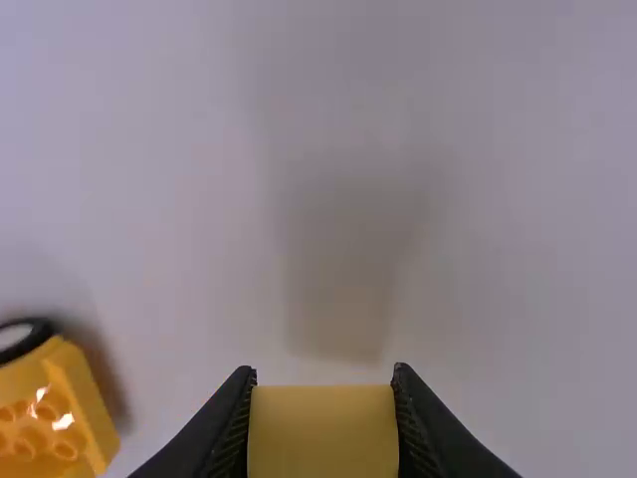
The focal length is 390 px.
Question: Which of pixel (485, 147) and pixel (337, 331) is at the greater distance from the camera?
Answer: Pixel (337, 331)

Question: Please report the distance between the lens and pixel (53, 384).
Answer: 12.3 centimeters

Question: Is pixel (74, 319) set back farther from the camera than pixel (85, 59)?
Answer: Yes

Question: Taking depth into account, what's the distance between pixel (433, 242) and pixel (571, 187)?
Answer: 3.8 centimeters

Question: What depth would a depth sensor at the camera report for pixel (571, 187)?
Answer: 10.1 centimeters

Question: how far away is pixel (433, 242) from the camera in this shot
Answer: 11.1 centimeters

